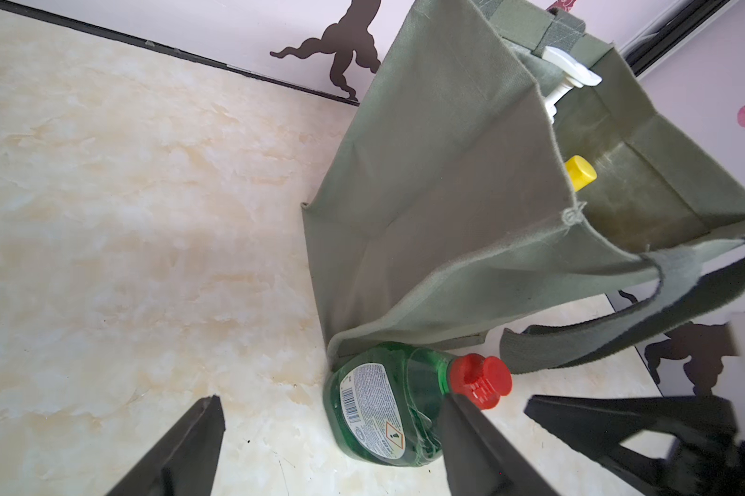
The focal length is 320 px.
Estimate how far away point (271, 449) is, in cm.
29.8
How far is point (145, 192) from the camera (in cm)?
36.9
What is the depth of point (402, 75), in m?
0.26
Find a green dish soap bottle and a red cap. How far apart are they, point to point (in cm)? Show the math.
Green dish soap bottle: at (383, 394), depth ≈ 24.5 cm
Red cap: at (480, 380), depth ≈ 18.0 cm
Difference in the image plane ≈ 5.8 cm
Depth difference = 24.5 − 18.0 = 6.5 cm
Straight-line distance = √(difference in the image plane² + depth difference²) = √(5.8² + 6.5²) = 8.7 cm
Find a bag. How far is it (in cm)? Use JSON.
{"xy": [449, 134], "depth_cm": 22.8}
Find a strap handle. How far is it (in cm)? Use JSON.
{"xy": [681, 276], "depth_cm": 13.9}
